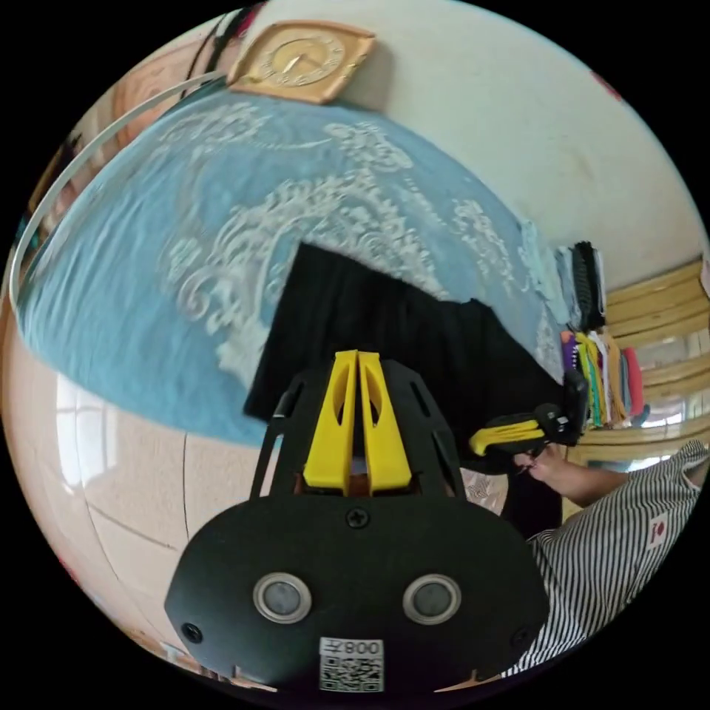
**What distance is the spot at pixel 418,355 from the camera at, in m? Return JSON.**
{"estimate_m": 0.298}

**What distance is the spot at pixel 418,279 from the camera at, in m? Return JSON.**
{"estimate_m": 0.370}

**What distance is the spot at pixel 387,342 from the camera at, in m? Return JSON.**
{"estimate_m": 0.280}

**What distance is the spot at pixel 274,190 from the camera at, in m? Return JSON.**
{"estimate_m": 0.275}

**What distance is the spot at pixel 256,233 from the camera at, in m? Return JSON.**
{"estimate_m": 0.254}

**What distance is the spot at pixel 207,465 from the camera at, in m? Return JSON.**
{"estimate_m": 0.675}

